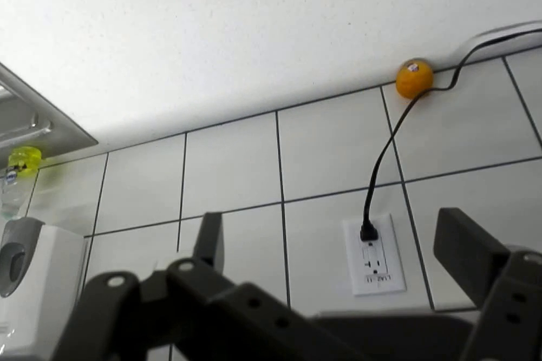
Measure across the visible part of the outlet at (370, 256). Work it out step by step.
Actual size: about 7.6 cm
Endpoints: (347, 260), (398, 252)
Size in the image = sqrt((398 - 347)^2 + (260 - 252)^2) = 52 px
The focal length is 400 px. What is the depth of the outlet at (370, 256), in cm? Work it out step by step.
Depth = focal length * actual size / size in the image = 400 * 7.6 / 52 = 58.5 cm
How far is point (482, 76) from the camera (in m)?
0.676
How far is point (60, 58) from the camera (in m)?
0.663
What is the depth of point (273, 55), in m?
0.667
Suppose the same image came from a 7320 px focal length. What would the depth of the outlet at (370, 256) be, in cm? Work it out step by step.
Depth = focal length * actual size / size in the image = 7320 * 7.6 / 52 = 1069.8 cm
